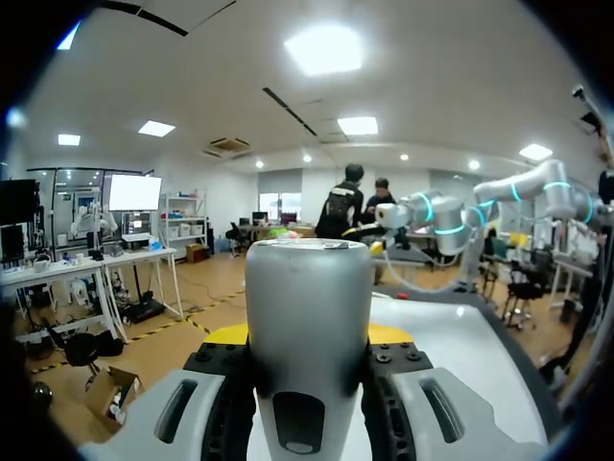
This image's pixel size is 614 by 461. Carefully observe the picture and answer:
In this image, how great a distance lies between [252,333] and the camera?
0.073 m

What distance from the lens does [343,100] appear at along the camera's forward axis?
225.4cm

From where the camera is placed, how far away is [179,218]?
3.730 meters

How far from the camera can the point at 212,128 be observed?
288.1cm

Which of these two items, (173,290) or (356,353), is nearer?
(356,353)

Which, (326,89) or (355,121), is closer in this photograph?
(326,89)

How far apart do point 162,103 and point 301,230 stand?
109.47 inches

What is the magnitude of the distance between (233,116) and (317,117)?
4.315 ft

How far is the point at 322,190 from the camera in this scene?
5195mm

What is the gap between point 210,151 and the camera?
13.008 ft

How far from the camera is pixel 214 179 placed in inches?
187.05

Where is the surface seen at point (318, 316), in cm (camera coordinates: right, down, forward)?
(0.2, 2.7, 6.5)

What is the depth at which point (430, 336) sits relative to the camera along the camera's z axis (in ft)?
1.415

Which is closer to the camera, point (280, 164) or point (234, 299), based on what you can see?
point (234, 299)

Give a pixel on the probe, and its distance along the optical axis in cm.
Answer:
(307, 289), 6.5 cm

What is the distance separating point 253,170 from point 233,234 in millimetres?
2020

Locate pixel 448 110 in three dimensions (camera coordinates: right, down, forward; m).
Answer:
(1.911, -1.771, 1.947)

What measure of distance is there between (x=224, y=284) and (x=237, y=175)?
11.911ft
